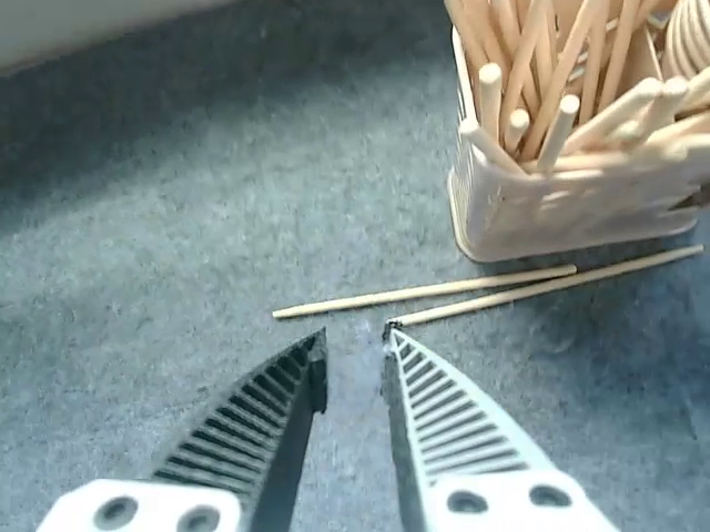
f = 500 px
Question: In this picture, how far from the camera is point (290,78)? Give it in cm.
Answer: approx. 36.7 cm

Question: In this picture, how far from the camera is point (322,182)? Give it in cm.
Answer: approx. 34.6 cm

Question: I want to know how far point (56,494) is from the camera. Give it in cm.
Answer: approx. 34.4 cm

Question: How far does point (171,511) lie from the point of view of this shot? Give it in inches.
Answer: approx. 2.8 in

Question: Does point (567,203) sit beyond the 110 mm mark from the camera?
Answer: yes

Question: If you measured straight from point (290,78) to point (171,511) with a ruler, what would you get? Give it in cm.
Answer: approx. 34.3 cm

